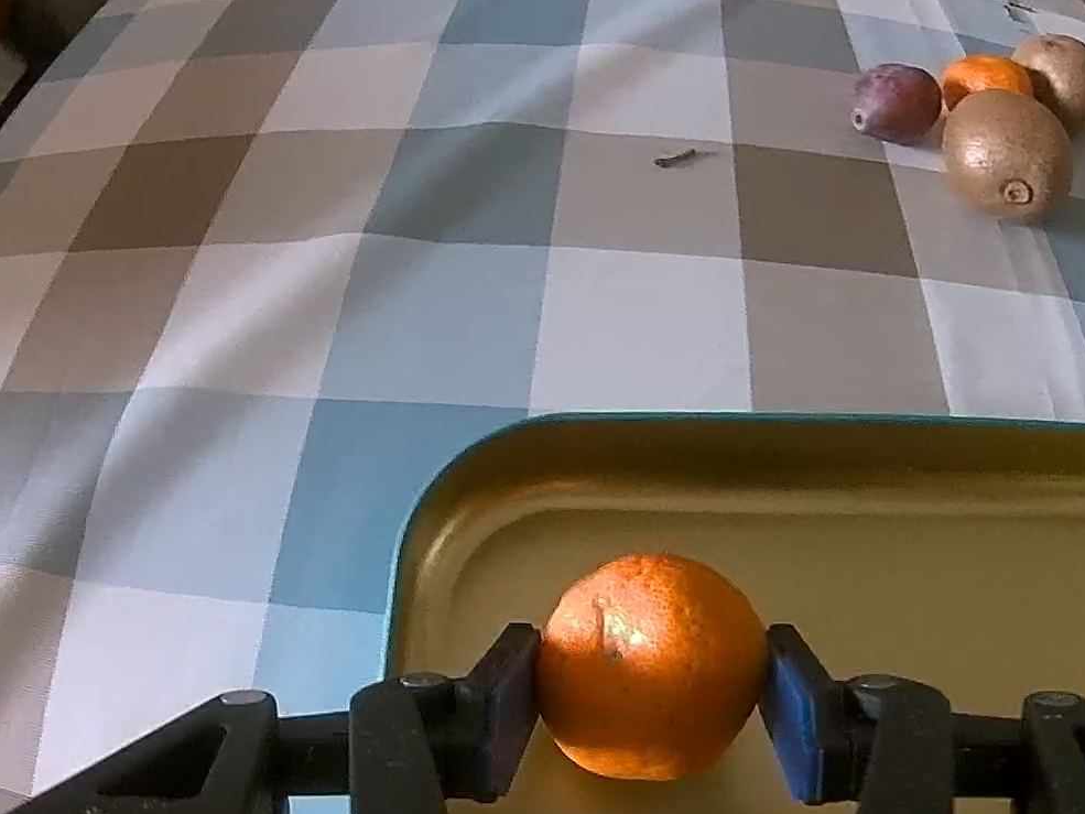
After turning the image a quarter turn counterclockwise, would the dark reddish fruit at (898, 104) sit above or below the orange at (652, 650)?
above
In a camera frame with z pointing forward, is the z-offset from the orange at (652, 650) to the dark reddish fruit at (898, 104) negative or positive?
positive
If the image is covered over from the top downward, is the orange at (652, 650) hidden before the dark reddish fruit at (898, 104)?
no
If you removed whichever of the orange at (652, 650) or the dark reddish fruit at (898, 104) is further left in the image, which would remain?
the dark reddish fruit
